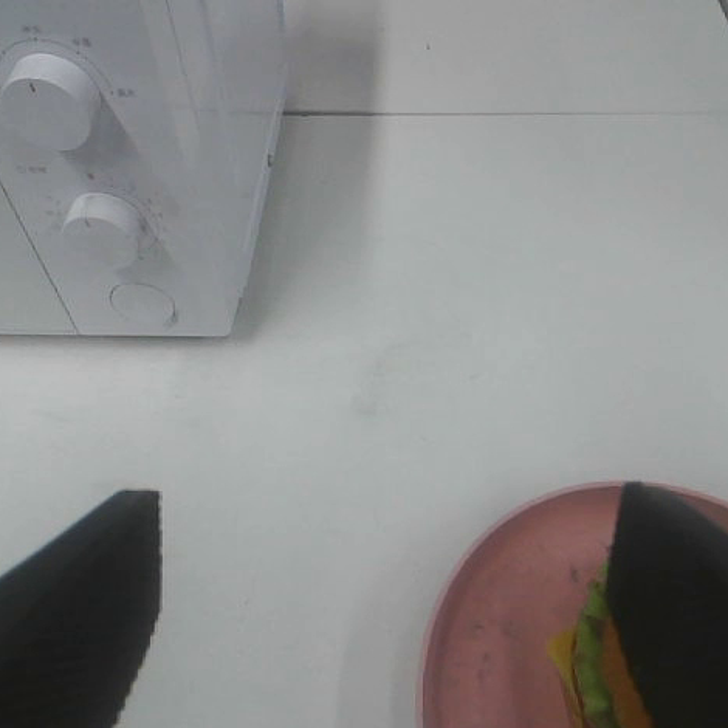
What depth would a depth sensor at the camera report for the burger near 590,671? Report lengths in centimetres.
About 29.6 cm from the camera.
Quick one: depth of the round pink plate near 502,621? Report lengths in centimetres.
The round pink plate near 502,621 sits about 36.3 cm away.
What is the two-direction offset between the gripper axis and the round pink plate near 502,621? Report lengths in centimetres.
5.9 cm right and 18.0 cm down.
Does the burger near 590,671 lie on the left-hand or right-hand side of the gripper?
Right for the burger near 590,671.
